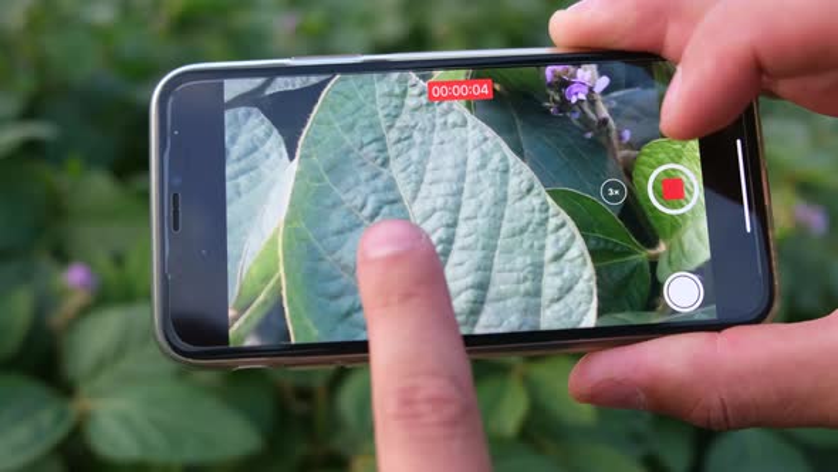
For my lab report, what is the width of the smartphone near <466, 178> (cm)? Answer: 7.1 cm
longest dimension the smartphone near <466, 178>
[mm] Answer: 144 mm
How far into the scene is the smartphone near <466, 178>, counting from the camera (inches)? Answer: 10.8 in
